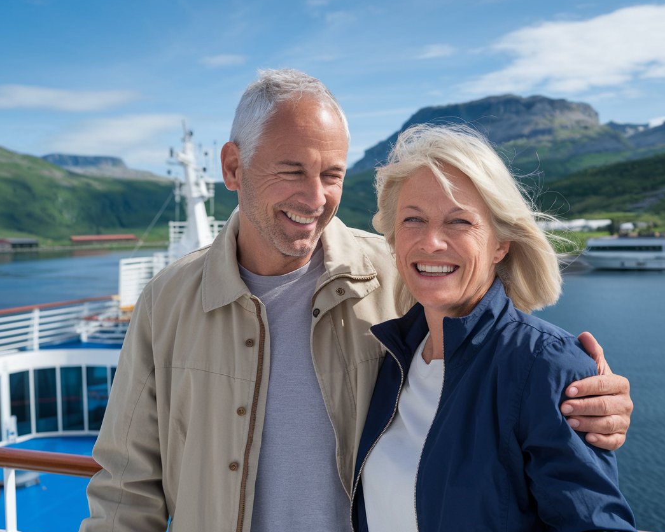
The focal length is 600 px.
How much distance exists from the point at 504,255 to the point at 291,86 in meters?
0.62

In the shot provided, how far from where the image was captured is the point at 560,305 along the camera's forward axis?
37044 mm

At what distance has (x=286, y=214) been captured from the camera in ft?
4.71

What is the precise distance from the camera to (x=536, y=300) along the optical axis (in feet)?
4.45

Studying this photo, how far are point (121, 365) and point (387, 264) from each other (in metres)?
0.73

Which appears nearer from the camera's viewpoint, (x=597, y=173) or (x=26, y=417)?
(x=26, y=417)

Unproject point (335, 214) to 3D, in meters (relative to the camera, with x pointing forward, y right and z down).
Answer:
(1.53, 0.01, -0.13)

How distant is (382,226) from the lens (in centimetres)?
152

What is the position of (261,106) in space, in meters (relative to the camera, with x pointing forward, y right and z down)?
(1.42, -0.17, -0.38)

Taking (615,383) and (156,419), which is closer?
(615,383)

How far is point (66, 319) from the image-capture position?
1524cm

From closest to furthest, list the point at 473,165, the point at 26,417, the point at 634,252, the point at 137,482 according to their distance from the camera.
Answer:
the point at 473,165 → the point at 137,482 → the point at 26,417 → the point at 634,252

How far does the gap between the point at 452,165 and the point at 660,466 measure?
753 inches

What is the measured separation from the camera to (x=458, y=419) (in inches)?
43.0

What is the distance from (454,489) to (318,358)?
0.47 m

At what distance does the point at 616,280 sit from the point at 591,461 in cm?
4994

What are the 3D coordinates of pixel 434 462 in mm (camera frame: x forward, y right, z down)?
(1110, 189, 362)

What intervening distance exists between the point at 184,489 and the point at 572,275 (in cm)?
4945

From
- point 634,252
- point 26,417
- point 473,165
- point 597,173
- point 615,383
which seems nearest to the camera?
point 615,383

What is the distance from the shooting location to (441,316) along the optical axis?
1.30m

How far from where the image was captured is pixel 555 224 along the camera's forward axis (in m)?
1.47

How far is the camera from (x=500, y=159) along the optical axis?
1.29 metres
